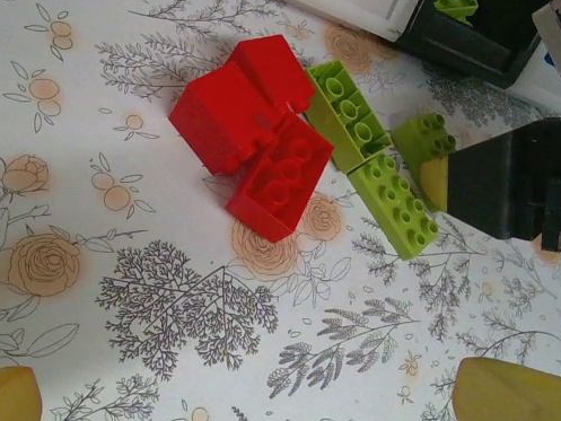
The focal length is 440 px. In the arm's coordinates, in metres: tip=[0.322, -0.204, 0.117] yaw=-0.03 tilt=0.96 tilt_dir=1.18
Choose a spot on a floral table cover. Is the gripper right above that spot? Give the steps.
Floral table cover: pixel (54, 234)
Where the gripper would land: (132, 402)
Error right in the picture ≈ -0.040 m
Error up in the picture ≈ 0.065 m
Picture right, in the arm's axes = (cos(yaw), sin(yaw)) = (cos(-0.03), sin(-0.03)) = (1.000, -0.030)
Picture up, in the arm's axes = (-sin(yaw), cos(yaw)) = (0.030, 1.000)
Move = error right × picture right + error up × picture up = -0.040 × (1.000, -0.030) + 0.065 × (0.030, 1.000) = (-0.038, 0.066) m
New position = tip + move = (0.322, -0.204) + (-0.038, 0.066) = (0.284, -0.138) m
Distance to move = √((-0.038)² + 0.066²) = 0.076 m
Lined up (within 0.02 m)? 0.076 ≥ 0.02, so no
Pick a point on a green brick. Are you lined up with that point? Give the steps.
Green brick: pixel (397, 211)
Where the gripper would land: (132, 402)
Error right in the picture ≈ 0.146 m
Error up in the picture ≈ 0.106 m
Picture right, in the arm's axes = (cos(yaw), sin(yaw)) = (cos(-0.03), sin(-0.03)) = (1.000, -0.030)
Picture up, in the arm's axes = (-sin(yaw), cos(yaw)) = (0.030, 1.000)
Move = error right × picture right + error up × picture up = 0.146 × (1.000, -0.030) + 0.106 × (0.030, 1.000) = (0.149, 0.102) m
New position = tip + move = (0.322, -0.204) + (0.149, 0.102) = (0.471, -0.102) m
Distance to move = √(0.149² + 0.102²) = 0.181 m
Lined up (within 0.02 m)? 0.181 ≥ 0.02, so no
